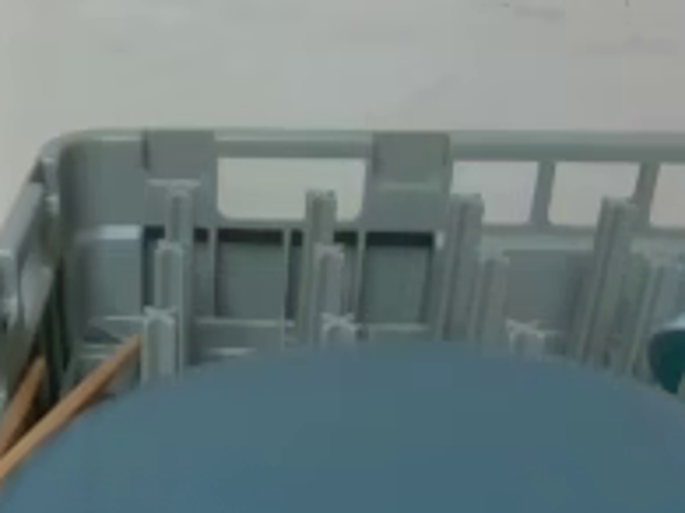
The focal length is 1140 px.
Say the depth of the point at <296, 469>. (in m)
Approximately 0.246 metres

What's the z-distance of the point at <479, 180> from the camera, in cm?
Approximately 50.2 centimetres

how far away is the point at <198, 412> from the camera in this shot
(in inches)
Approximately 10.6 inches

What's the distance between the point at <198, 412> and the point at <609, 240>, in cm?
Approximately 25.2 centimetres

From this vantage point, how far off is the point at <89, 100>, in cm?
Approximately 56.9 centimetres

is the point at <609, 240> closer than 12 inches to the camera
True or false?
False

